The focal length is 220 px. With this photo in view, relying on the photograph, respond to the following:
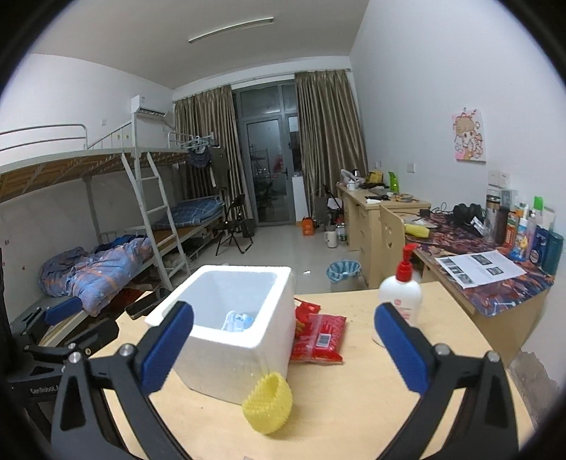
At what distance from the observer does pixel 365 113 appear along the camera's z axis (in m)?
2.718

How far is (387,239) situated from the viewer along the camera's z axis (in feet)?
3.199

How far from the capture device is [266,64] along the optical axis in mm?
2883

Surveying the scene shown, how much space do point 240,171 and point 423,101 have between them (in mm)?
3015

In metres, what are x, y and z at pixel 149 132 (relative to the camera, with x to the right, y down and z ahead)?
(-2.222, -1.791, 2.760)

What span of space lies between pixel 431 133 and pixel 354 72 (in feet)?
8.063

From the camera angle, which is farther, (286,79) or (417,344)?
(286,79)

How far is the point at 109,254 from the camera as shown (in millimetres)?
1216

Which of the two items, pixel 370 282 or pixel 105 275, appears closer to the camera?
pixel 105 275

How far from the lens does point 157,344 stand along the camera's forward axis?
7.1 centimetres

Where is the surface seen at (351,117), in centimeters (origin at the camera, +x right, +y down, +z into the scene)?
(109.9, -201.5, 301.5)

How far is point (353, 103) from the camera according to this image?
9.648 feet

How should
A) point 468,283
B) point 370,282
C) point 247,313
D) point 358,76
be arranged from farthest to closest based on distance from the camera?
point 358,76, point 370,282, point 468,283, point 247,313

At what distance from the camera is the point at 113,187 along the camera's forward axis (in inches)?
84.68

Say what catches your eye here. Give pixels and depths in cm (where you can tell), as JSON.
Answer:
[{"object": "light wooden table", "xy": [353, 406], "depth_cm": 23.8}, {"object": "lotion bottle", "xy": [401, 293], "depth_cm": 29.0}, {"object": "yellow foam net", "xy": [267, 403]}, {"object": "mask pack", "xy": [240, 321], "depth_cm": 27.9}, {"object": "red packet", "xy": [320, 337], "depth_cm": 35.1}, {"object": "foam box", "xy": [230, 339], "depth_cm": 20.5}]

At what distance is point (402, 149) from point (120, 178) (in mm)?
3458

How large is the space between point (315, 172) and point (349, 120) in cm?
108.0

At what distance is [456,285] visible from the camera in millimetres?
452
